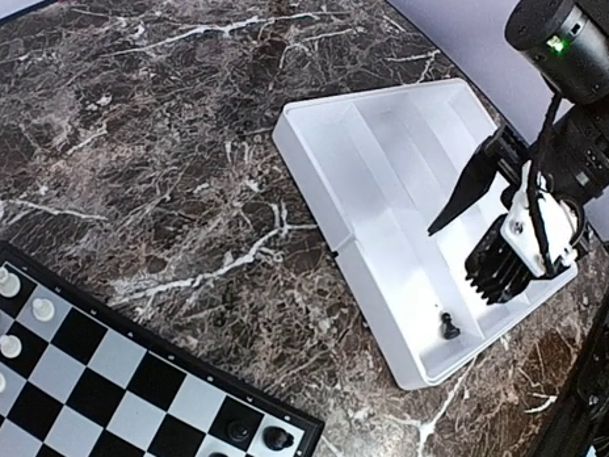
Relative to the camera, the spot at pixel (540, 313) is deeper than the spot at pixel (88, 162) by 11 cm.
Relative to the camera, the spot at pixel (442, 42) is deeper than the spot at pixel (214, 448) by 38 cm.
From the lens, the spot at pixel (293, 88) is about 47 cm away.
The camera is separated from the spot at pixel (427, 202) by 46 cm.
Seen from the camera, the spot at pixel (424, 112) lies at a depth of 51 cm.
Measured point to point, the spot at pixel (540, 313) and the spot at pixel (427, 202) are 19 cm apart.
